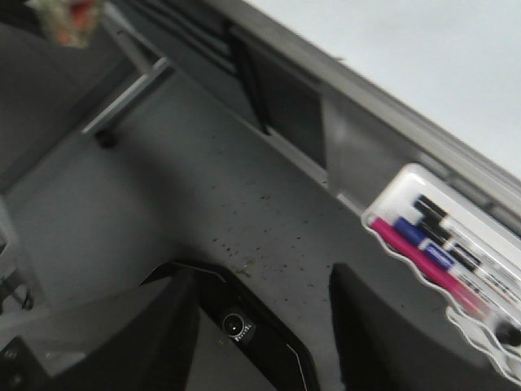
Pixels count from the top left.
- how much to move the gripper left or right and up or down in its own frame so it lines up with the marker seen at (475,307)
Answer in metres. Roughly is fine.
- right 0.19 metres, down 0.16 metres
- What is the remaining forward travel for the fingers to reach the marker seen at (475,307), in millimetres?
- 203 millimetres
